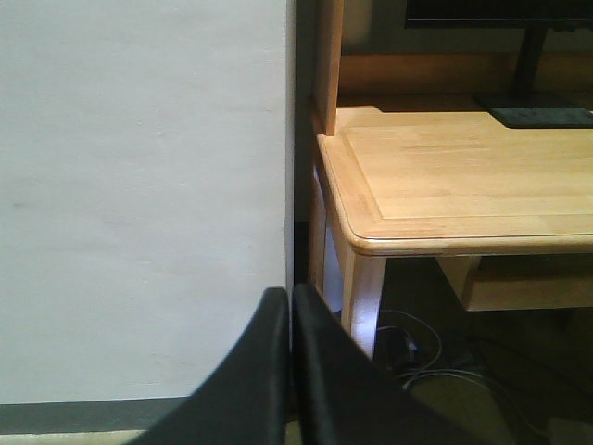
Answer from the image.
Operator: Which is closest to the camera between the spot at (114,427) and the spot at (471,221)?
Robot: the spot at (471,221)
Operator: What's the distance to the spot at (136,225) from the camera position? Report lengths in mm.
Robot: approximately 797 millimeters
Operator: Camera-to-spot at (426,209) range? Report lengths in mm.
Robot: approximately 542 millimeters
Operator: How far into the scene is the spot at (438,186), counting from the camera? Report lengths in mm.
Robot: approximately 591 millimeters
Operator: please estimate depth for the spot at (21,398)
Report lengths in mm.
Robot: approximately 994 millimeters
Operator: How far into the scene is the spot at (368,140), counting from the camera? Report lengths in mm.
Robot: approximately 725 millimeters
